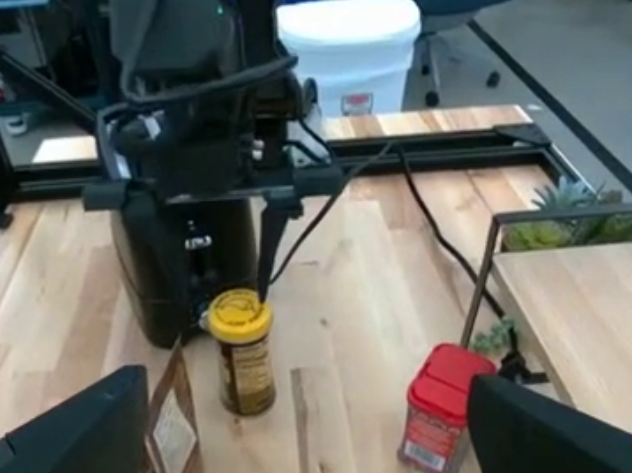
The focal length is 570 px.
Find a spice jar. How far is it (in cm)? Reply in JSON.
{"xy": [239, 311], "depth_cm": 43.4}
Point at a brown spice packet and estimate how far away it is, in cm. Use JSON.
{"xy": [172, 419], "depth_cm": 38.6}
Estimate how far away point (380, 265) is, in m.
0.631
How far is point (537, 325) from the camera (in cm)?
35.1
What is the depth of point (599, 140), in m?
2.308
